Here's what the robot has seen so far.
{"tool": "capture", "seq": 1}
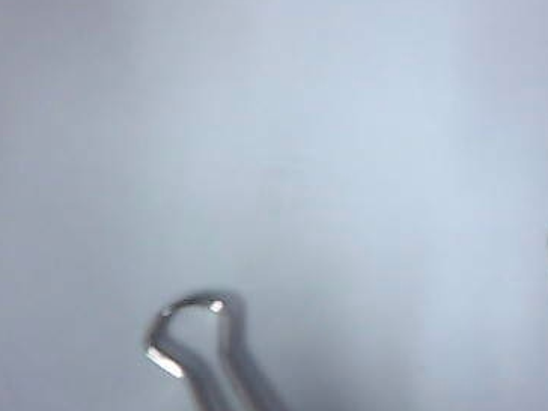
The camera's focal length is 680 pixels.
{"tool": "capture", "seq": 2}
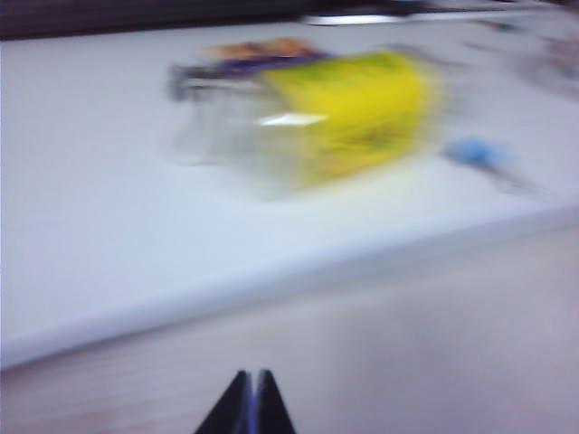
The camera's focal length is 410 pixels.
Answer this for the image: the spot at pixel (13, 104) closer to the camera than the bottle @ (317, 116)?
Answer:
No.
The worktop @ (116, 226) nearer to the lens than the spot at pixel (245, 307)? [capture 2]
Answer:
Yes.
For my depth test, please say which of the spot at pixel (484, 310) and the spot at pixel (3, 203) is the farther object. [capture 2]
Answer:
It's the spot at pixel (484, 310).
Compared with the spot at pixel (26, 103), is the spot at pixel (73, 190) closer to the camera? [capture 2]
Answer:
Yes.
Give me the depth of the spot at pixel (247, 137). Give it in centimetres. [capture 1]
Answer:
Approximately 12.1 cm.
